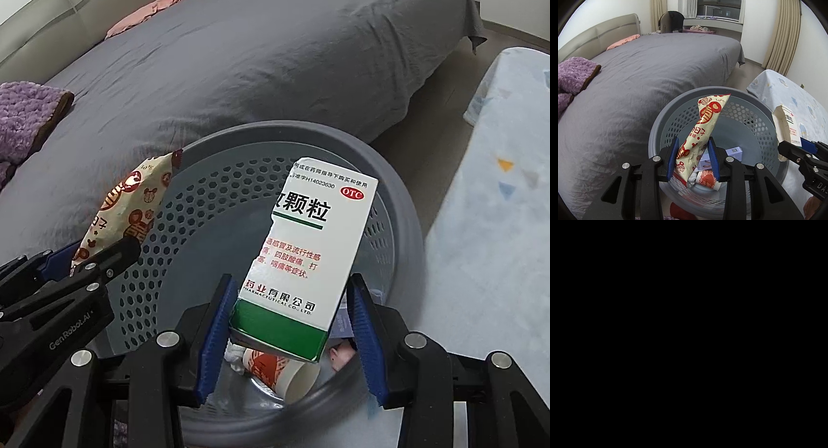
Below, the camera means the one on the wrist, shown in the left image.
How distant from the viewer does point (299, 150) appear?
265 millimetres

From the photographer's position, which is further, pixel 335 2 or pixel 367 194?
pixel 335 2

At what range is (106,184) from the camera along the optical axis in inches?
12.09

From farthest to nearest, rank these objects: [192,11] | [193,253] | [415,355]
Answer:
1. [192,11]
2. [193,253]
3. [415,355]

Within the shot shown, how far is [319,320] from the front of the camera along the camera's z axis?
0.332ft

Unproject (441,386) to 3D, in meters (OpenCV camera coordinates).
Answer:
(0.040, 0.040, 0.057)

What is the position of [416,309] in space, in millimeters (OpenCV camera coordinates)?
(76, 47, 144)

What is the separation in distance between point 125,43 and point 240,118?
39.75 inches

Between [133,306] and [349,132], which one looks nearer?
[133,306]

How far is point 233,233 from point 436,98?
3.345 ft

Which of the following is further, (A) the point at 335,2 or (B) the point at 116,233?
(A) the point at 335,2

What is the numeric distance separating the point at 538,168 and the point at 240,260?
1.160 feet

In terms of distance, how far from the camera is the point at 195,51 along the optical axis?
1.511ft

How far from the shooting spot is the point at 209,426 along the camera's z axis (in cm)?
12.5

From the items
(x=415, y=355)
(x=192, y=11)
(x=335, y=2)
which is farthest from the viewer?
(x=192, y=11)

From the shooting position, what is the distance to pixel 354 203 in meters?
0.117

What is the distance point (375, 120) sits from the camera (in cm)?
55.9

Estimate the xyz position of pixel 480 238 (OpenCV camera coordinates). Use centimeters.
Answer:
(13.4, 1.1, 16.2)

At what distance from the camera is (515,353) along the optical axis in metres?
0.115

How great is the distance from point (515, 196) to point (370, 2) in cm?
52.4

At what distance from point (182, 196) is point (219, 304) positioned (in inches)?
8.92

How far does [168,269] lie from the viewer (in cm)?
31.3

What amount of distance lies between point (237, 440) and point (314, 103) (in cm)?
44.0
